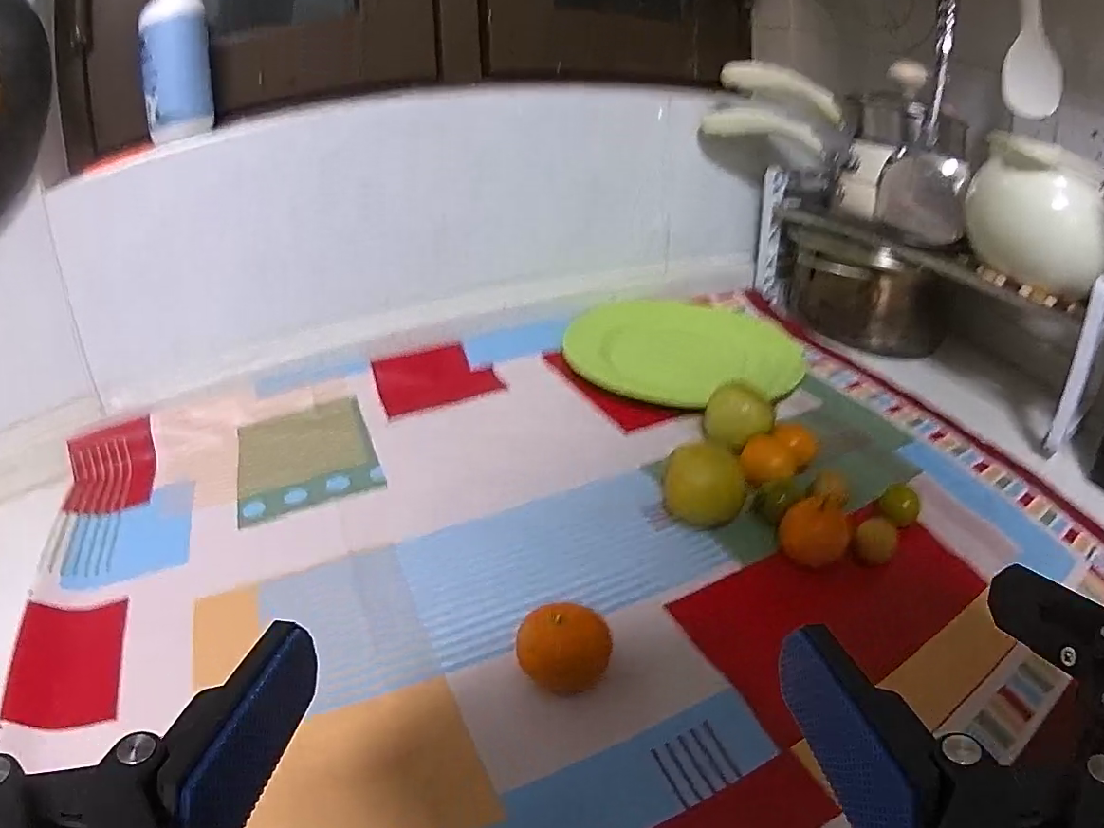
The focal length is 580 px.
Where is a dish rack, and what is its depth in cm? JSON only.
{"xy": [793, 201], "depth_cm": 58.0}
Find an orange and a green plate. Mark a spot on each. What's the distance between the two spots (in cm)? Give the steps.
Orange: pixel (561, 638), depth ~ 23.7 cm
Green plate: pixel (646, 351), depth ~ 53.1 cm
Offset across the image ~ 19.6 cm
Depth offset = 53.1 - 23.7 = 29.4 cm
Distance = sqrt(offset across the image**2 + depth offset**2) = sqrt(19.6**2 + 29.4**2) = 35.3 cm
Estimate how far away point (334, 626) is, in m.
0.280
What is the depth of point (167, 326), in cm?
41.3
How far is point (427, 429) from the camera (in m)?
0.439
